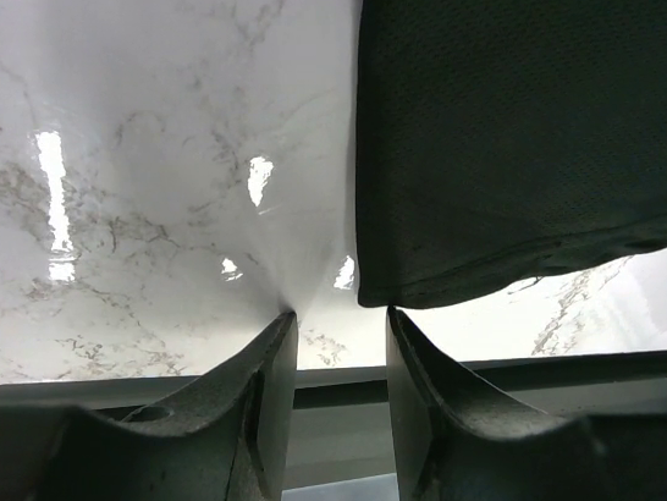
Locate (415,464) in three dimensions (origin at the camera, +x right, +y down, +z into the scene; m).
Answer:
(0.015, 0.038, 0.083)

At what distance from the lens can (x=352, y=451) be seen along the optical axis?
0.262 meters

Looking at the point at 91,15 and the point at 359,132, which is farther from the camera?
the point at 359,132

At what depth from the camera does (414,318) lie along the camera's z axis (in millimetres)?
164

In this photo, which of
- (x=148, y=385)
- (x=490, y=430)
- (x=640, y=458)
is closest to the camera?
(x=640, y=458)

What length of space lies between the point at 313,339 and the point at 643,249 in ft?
0.380

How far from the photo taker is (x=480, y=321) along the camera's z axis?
0.180m

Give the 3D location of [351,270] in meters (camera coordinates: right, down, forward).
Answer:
(0.005, 0.006, 0.136)

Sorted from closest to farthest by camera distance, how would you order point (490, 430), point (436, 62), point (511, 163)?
point (490, 430), point (436, 62), point (511, 163)

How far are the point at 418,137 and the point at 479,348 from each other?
128 millimetres

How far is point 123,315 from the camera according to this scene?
0.422 feet

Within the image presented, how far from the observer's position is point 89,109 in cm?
8.2

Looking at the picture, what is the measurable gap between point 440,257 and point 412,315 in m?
0.035

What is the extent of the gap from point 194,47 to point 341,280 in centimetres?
7.7

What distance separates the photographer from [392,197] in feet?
0.370

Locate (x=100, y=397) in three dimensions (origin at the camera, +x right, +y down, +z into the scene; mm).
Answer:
(-77, 49, 157)

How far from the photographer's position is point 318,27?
79mm

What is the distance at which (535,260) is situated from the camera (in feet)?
0.472

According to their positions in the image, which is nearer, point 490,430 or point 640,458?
point 640,458

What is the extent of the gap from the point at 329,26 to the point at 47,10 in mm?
42

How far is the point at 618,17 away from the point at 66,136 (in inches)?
4.01

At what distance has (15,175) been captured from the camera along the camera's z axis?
0.088m

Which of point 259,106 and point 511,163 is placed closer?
point 259,106
